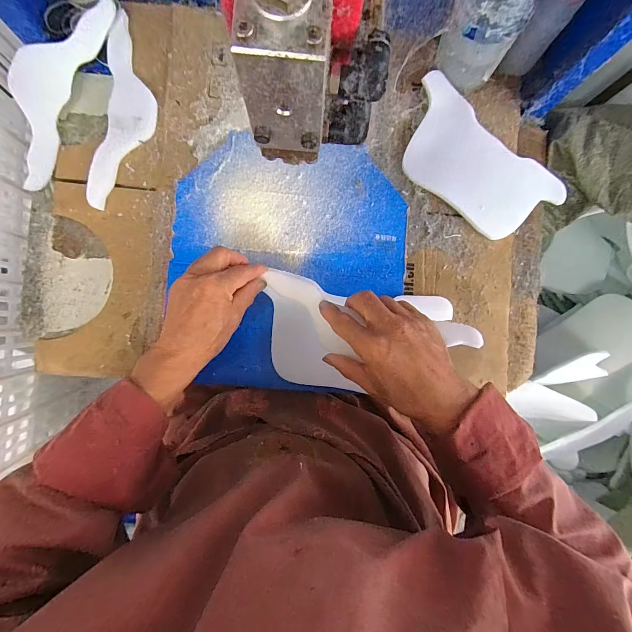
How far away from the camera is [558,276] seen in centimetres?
67.1

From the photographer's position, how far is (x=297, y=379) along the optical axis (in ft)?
1.361

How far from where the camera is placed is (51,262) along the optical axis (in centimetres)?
41.6

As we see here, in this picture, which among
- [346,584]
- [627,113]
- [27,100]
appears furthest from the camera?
[627,113]

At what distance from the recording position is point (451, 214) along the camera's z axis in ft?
1.457

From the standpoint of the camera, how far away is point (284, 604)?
0.180m

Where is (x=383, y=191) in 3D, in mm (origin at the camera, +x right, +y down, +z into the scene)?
(89, -163, 432)

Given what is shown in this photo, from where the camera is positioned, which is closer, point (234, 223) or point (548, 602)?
point (548, 602)

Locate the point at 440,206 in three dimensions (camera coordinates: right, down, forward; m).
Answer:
(0.167, -0.146, 0.443)

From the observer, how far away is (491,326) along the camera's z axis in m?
0.442

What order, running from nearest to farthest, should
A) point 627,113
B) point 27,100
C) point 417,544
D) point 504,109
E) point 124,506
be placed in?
point 417,544, point 124,506, point 27,100, point 504,109, point 627,113

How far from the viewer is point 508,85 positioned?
1.499 feet

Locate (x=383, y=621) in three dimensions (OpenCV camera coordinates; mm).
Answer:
(36, 164, 177)

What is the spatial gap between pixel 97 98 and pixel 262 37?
1.509ft

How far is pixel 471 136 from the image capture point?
445 mm

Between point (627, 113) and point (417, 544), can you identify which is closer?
point (417, 544)

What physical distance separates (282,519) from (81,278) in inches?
14.90

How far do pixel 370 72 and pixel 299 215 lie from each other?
285 mm

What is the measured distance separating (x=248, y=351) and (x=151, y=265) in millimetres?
162

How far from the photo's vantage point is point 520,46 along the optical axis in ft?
1.395

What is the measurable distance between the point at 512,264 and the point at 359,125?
364 millimetres

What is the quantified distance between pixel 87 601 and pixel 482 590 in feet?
0.760

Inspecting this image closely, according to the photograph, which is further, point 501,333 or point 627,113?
point 627,113
